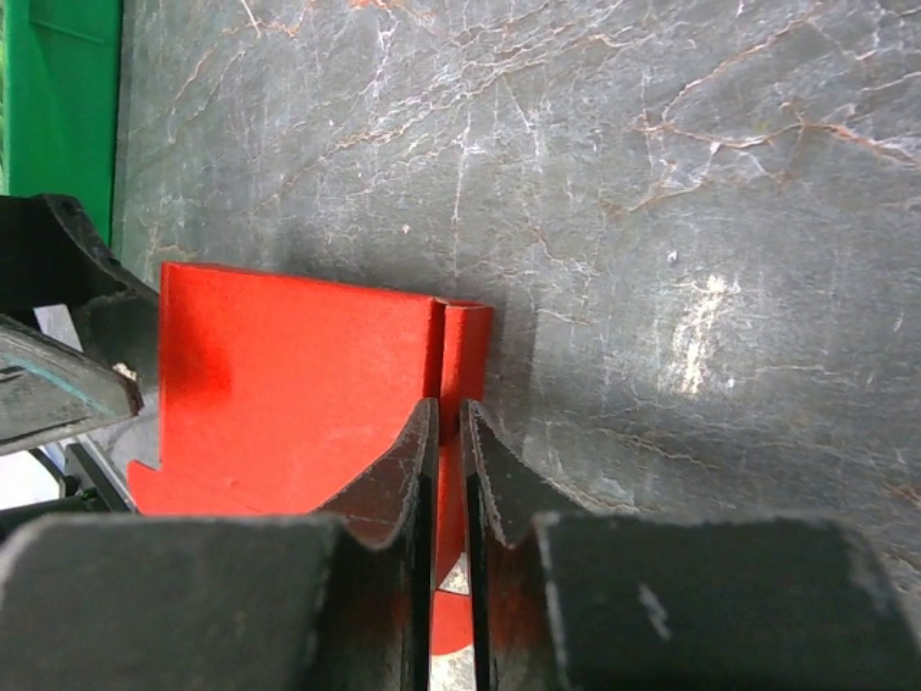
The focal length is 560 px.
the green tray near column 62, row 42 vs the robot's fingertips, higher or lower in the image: higher
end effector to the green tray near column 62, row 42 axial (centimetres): 29.1
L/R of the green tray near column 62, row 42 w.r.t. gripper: left
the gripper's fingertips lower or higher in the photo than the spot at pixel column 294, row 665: higher
